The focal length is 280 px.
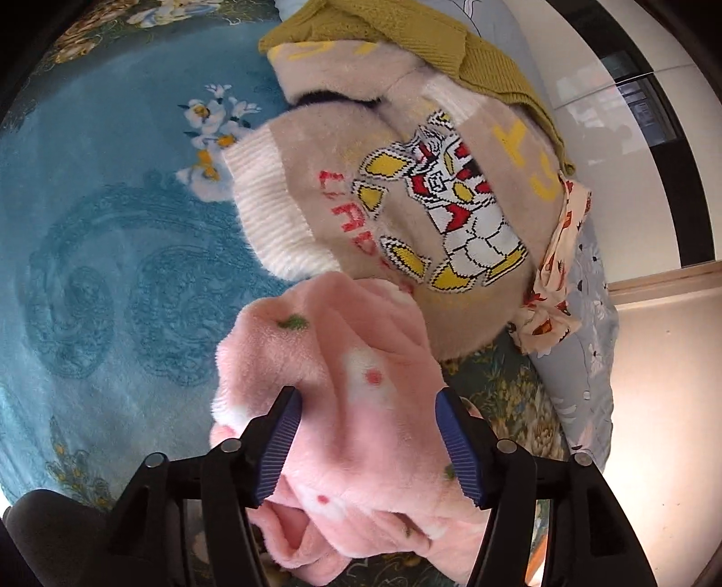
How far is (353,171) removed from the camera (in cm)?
24.5

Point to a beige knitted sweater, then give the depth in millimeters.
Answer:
(406, 193), 274 millimeters

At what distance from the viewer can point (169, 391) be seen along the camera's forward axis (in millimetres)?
174

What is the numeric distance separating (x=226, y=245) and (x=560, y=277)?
35.0 centimetres

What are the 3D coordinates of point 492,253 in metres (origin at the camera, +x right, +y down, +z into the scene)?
(0.139, -0.069, 0.276)

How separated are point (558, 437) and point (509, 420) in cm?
30.4

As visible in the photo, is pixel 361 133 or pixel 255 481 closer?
pixel 255 481

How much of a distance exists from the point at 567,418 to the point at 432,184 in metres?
0.60

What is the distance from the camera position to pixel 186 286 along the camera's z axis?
0.19 metres

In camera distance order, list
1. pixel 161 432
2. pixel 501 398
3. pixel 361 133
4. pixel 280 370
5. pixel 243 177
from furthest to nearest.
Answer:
pixel 501 398, pixel 361 133, pixel 243 177, pixel 161 432, pixel 280 370

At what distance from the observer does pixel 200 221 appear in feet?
0.67

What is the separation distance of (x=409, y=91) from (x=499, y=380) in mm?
405

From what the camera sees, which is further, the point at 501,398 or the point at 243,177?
the point at 501,398

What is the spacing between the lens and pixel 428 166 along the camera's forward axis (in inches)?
10.72

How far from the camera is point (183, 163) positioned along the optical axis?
0.20 meters

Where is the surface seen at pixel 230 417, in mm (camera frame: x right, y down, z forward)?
(-61, 46, 109)

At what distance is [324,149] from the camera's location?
0.751 ft

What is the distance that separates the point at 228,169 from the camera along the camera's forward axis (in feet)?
0.72
